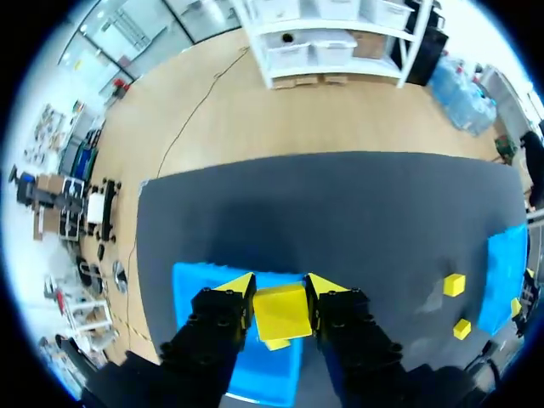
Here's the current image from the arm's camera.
What's the distance from my viewpoint to the point at column 309, row 220? (in meters) Just the number.
0.249

How far is the yellow cube at column 281, row 312 from me, looking through this camera? (in meters) Just the number.
0.095

Say which is more distant from the camera: the point at column 272, row 144 or the point at column 300, row 189.
point at column 272, row 144

What's the camera's distance to the point at column 202, row 155? (in meters) Just the number.
1.181

Next: the point at column 270, row 223 or the point at column 273, row 98, which is closer to the camera?
point at column 270, row 223

